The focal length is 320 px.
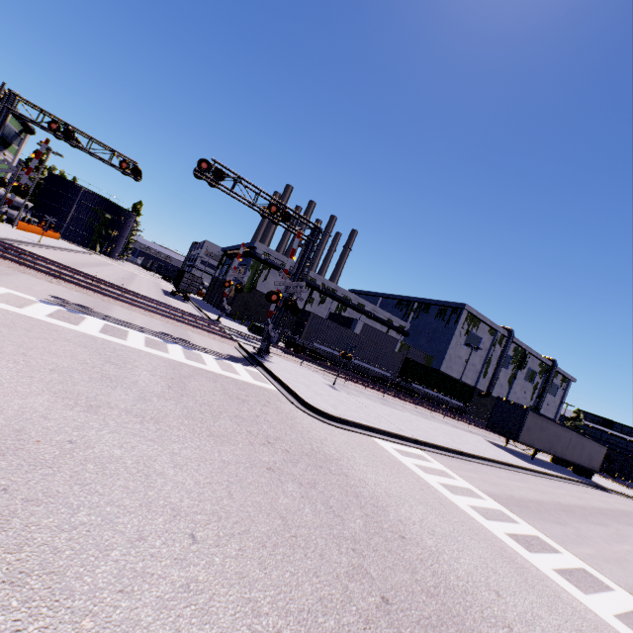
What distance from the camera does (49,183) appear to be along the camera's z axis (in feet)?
223

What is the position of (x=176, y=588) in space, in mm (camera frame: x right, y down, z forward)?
(-1298, 2527, 2936)

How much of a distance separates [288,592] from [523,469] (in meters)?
21.6

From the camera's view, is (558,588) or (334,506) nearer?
(334,506)

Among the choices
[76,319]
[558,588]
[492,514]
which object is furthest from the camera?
[76,319]

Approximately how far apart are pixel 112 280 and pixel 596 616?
1311 inches

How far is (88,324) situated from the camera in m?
10.5

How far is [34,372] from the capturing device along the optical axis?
5816 millimetres

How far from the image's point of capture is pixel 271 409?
9.79 meters

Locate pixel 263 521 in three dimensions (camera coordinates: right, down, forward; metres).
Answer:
(-0.74, 2.85, 4.40)

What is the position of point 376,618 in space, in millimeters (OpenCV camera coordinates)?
(676, 3412, 3574)

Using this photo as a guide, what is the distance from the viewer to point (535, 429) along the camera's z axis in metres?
25.1

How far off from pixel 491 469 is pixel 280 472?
45.9 feet

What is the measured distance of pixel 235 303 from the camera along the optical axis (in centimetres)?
4197

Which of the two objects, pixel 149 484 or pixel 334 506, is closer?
pixel 149 484

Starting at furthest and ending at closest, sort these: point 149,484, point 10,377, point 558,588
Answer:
point 558,588 → point 10,377 → point 149,484

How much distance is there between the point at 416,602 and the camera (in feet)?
13.5

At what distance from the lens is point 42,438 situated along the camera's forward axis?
164 inches

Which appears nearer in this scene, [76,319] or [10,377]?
[10,377]

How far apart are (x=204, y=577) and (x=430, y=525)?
5106mm

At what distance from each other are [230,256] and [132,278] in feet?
46.3

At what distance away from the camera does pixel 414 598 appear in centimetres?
416

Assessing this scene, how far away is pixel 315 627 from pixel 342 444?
633cm
